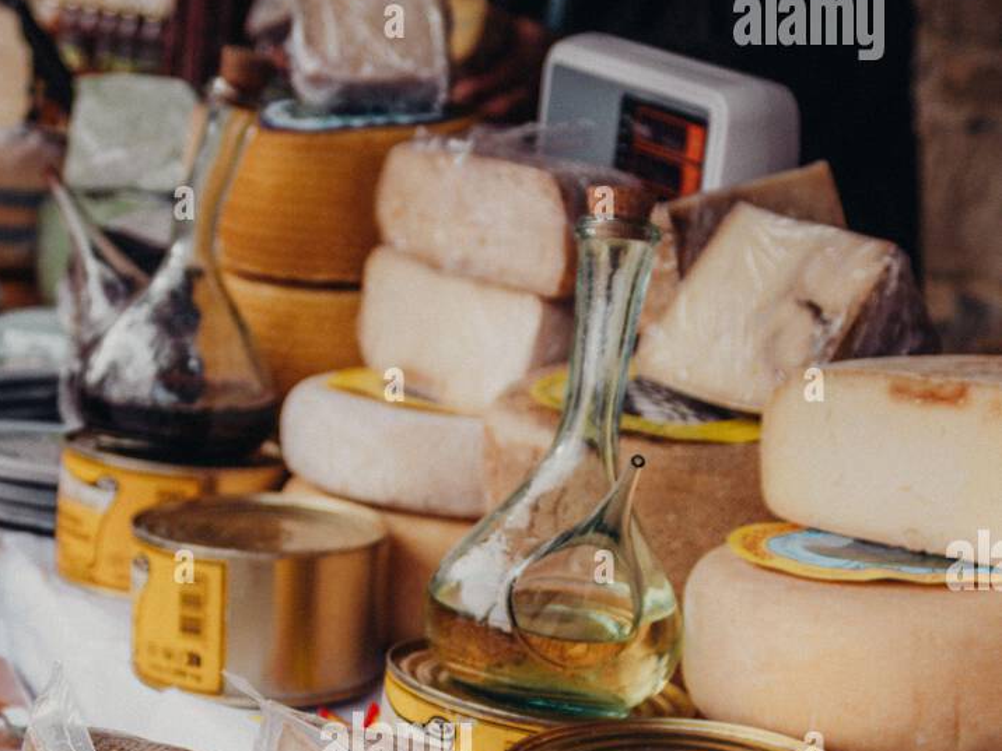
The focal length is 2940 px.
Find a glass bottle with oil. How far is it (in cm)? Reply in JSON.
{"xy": [573, 522], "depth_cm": 144.3}
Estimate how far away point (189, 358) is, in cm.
179.3
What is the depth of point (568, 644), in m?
1.426
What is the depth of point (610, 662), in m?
1.433
